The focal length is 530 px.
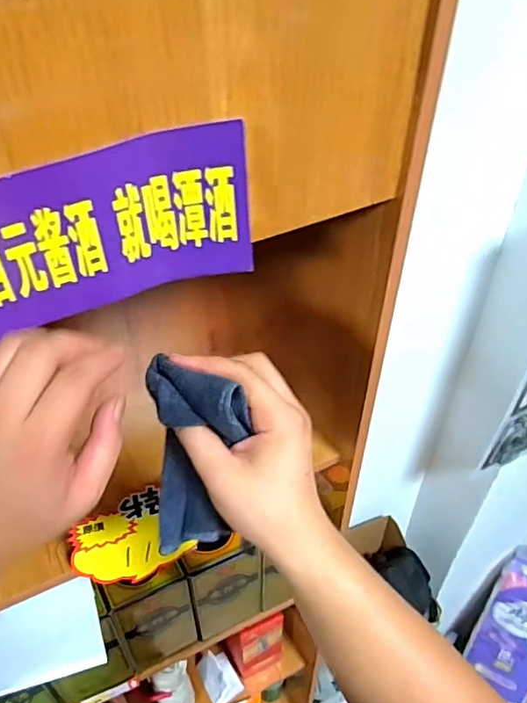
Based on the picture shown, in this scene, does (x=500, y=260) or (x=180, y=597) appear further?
(x=500, y=260)

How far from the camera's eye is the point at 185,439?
1.157ft

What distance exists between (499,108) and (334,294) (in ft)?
1.95

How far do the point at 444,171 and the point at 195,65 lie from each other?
32.24 inches

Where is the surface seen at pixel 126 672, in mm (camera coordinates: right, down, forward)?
(-212, 506, 731)

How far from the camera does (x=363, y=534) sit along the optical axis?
1465 mm

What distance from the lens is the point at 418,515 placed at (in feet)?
4.92

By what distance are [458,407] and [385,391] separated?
178 mm

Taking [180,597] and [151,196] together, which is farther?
[180,597]

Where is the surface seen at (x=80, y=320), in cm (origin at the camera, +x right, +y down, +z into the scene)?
(-23.4, -3.3, 66.1)

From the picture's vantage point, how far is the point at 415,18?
42.1 centimetres

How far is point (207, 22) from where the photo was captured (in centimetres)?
34.5

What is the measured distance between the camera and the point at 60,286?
363 millimetres

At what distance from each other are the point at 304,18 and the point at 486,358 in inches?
38.26

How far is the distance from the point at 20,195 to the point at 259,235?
176 mm

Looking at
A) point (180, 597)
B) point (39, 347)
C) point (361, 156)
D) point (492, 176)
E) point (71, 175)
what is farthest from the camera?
point (492, 176)

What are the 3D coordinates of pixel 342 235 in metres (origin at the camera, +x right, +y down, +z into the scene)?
(0.072, -0.103, 0.565)

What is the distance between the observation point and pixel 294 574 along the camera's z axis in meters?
0.34

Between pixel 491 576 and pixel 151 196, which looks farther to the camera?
pixel 491 576

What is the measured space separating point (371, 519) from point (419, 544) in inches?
6.93

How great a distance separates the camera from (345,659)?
0.34 metres

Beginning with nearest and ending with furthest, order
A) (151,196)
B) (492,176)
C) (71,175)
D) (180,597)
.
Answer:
(71,175), (151,196), (180,597), (492,176)

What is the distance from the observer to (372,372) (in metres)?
0.59
